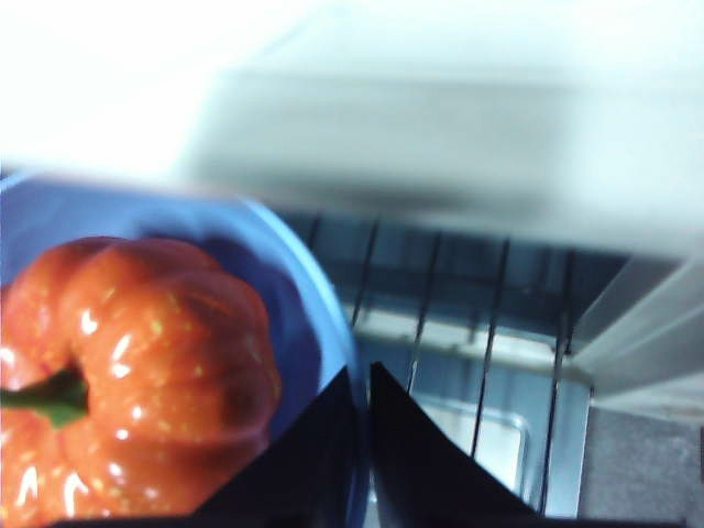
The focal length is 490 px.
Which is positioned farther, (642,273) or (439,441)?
(642,273)

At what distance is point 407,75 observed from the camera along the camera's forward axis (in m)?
0.072

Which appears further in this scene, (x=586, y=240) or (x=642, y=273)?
(x=642, y=273)

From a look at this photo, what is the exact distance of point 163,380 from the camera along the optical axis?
0.096m

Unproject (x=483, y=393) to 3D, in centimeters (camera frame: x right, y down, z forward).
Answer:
(4.6, 4.9, 18.5)

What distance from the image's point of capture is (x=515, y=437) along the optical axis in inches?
7.02

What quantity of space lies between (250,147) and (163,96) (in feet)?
0.056

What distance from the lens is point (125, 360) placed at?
97 mm

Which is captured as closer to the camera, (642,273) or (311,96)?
(311,96)

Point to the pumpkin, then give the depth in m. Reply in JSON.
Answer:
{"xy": [143, 330], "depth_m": 0.098}

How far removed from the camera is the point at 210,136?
0.285ft

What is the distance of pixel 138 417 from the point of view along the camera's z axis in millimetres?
94

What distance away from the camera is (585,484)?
0.205 metres

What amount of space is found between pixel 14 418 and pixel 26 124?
0.061m

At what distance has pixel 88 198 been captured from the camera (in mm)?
127

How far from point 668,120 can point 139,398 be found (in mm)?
99

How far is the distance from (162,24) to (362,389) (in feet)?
0.256

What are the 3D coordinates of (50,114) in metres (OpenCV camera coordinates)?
(-0.059, -0.028, 0.095)
